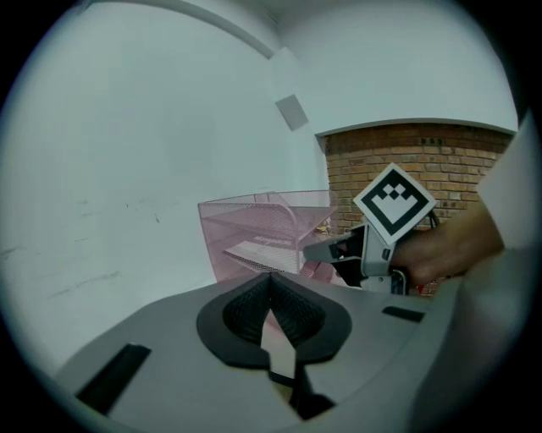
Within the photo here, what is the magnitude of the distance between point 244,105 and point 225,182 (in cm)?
40.9

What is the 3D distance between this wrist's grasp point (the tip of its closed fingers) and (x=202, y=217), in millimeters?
301

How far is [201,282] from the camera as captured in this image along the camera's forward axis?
1.298 ft

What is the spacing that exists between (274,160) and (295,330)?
72.8 cm

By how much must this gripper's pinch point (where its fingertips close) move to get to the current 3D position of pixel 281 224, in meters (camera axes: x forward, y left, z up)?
(0.045, -0.007, 0.041)

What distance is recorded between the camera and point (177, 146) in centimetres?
32.1

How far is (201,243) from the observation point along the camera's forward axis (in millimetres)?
403

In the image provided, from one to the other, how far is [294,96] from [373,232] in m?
0.880

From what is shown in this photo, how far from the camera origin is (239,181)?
20.30 inches

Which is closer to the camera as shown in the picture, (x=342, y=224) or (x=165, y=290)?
(x=165, y=290)

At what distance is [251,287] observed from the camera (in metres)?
0.081

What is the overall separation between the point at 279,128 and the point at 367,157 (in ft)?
2.053

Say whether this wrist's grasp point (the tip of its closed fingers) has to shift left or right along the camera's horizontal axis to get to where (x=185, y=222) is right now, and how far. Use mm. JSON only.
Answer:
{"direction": "left", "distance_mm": 273}

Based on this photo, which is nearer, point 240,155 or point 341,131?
point 240,155

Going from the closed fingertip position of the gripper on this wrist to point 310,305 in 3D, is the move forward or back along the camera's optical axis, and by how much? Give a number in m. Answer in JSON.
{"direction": "back", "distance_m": 0.048}

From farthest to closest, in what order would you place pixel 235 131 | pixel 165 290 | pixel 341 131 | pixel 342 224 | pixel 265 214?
pixel 342 224
pixel 341 131
pixel 235 131
pixel 165 290
pixel 265 214

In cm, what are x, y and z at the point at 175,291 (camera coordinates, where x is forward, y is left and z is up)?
(32.6, 30.7, -25.4)

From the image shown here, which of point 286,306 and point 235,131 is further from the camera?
point 235,131

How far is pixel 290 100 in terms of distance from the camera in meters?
0.623

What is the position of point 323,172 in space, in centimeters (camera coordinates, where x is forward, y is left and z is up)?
(86.2, -39.3, 31.0)

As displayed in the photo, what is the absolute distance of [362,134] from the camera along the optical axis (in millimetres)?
684

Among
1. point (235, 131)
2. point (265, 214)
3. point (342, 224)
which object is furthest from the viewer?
point (342, 224)

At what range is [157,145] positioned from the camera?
0.276m

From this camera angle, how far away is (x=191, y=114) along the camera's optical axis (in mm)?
335

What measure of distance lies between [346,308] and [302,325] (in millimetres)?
32

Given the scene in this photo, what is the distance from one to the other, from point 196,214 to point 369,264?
1.466ft

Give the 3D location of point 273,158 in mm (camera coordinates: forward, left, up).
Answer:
(672, -22, 311)
